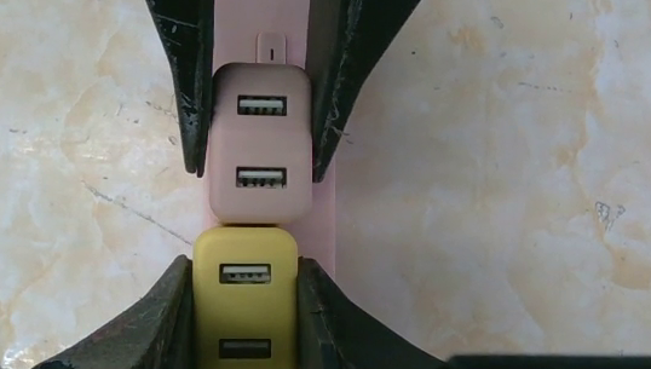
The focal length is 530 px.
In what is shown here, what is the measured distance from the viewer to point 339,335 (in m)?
0.090

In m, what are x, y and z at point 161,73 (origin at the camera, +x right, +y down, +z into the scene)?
(-0.064, -0.044, 0.200)

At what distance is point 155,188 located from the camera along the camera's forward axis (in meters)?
0.196

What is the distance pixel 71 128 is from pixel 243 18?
8.0 cm

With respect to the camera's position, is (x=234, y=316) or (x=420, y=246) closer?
(x=234, y=316)

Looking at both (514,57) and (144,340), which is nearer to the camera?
(144,340)

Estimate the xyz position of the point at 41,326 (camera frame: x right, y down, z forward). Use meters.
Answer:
(-0.108, 0.054, 0.187)

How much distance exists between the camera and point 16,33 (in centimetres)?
19.3

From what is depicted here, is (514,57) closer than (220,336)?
No

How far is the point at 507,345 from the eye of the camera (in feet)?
0.690

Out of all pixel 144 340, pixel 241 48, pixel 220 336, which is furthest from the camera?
pixel 241 48

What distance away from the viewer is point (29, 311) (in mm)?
187

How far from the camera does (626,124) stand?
0.732 feet

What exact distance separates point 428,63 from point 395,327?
4.11 inches

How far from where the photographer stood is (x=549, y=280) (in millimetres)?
214

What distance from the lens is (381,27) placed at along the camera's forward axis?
0.353ft

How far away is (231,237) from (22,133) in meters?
0.120

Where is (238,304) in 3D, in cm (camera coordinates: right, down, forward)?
(-2.1, 2.8, 12.2)

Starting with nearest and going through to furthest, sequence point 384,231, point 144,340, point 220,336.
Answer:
point 144,340 < point 220,336 < point 384,231

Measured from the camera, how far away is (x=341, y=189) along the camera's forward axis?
20.6cm

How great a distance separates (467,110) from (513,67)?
0.026 metres

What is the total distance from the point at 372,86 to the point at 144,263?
0.112 m

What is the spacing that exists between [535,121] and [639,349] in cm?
9.8
